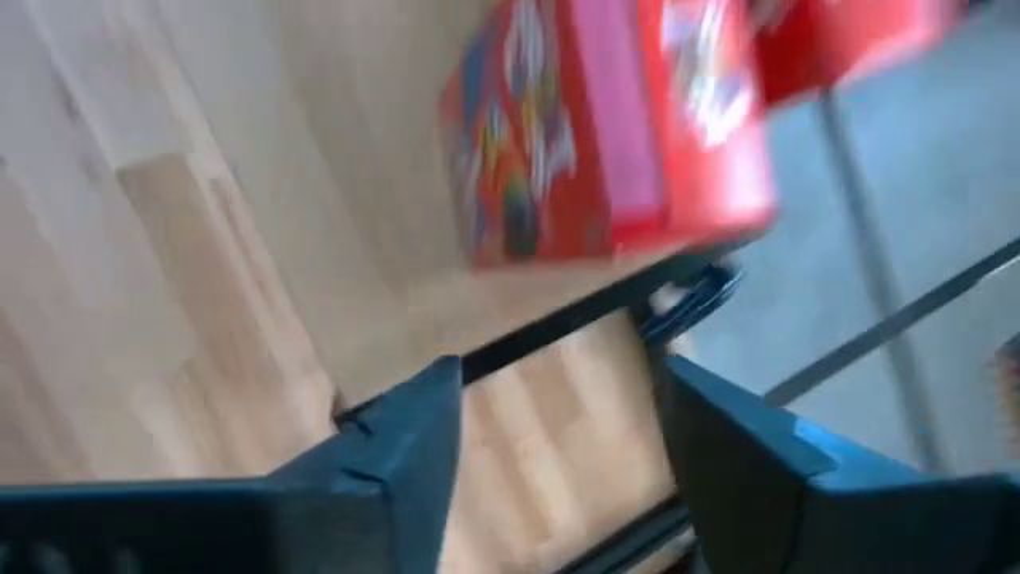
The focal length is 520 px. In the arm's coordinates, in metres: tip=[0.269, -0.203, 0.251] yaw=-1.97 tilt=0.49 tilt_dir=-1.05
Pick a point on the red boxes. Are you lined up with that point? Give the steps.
Red boxes: at (590, 144)
Spot straight below the gripper: (461, 337)
Offset right in the picture ≈ 0.004 m
Offset up in the picture ≈ 0.049 m
Picture right, in the arm's axes = (cos(yaw), sin(yaw)) = (cos(-1.97), sin(-1.97)) = (-0.389, -0.921)
Picture up, in the arm's axes = (-sin(yaw), cos(yaw)) = (0.921, -0.389)
Move = offset right × picture right + offset up × picture up = 0.004 × (-0.389, -0.921) + 0.049 × (0.921, -0.389) = (0.044, -0.023) m
Goal = tip + move = (0.269, -0.203) + (0.044, -0.023) = (0.313, -0.226) m
Length of the move = √(0.044² + (-0.023)²) = 0.050 m
Lined up (within 0.02 m)? 0.050 ≥ 0.02, so no
